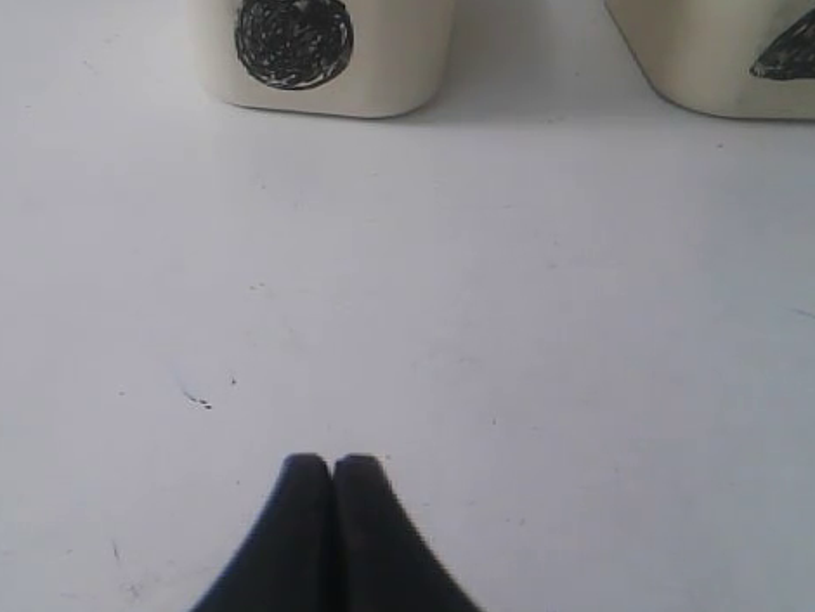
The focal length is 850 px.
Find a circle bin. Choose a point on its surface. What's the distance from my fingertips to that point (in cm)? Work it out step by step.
Where the fingertips would meet: pixel (331, 516), depth ≈ 12.0 cm
Circle bin: pixel (319, 11), depth ≈ 45.2 cm
Forward = object depth − fingertip depth = 45.2 − 12.0 = 33.2 cm
Right of the fingertips ≈ -0.1 cm
Down from the fingertips ≈ -17.9 cm
Total distance = √(forward² + right² + down²) = √(33.2² + (-0.1)² + (-17.9)²) = 37.7 cm
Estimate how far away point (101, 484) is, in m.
0.30
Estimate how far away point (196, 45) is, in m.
0.49
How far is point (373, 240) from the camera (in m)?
0.42
